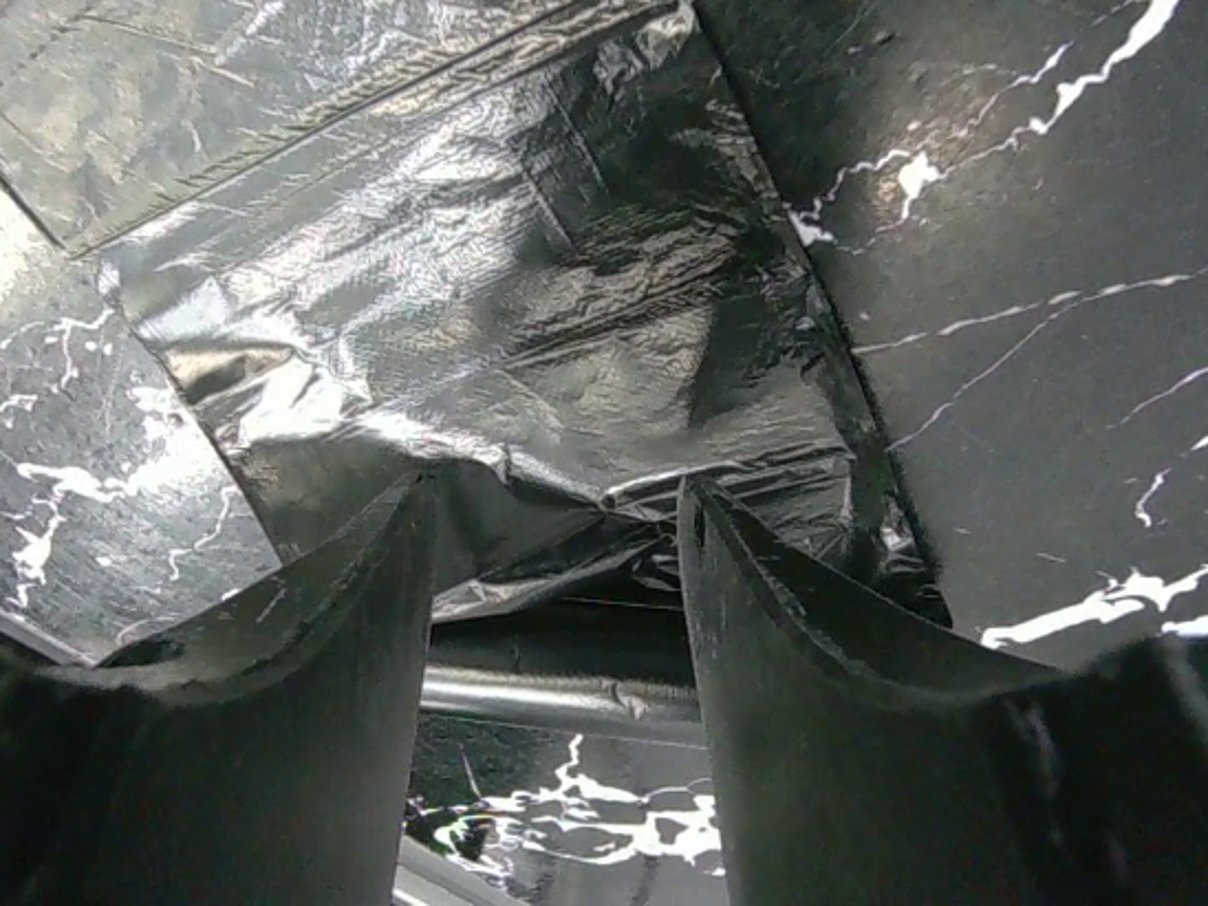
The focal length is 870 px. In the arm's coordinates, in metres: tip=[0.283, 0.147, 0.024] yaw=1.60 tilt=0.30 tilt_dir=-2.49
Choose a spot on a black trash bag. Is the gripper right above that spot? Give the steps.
Black trash bag: pixel (382, 128)
Spot straight below the gripper: (577, 436)
Gap right in the image: about -0.029 m
Gap up in the image: about 0.058 m
Image right, in the arm's axes = (cos(yaw), sin(yaw)) = (cos(1.60), sin(1.60)) = (-0.029, 1.000)
Image up, in the arm's axes = (-sin(yaw), cos(yaw)) = (-1.000, -0.029)
Move = gap right * image right + gap up * image up = -0.029 * (-0.029, 1.000) + 0.058 * (-1.000, -0.029) = (-0.057, -0.031) m
New position = tip + move = (0.283, 0.147) + (-0.057, -0.031) = (0.226, 0.116) m
Length of the move = sqrt((-0.057)^2 + (-0.031)^2) = 0.065 m
Lined up (within 0.02 m)? 0.065 >= 0.02, so no
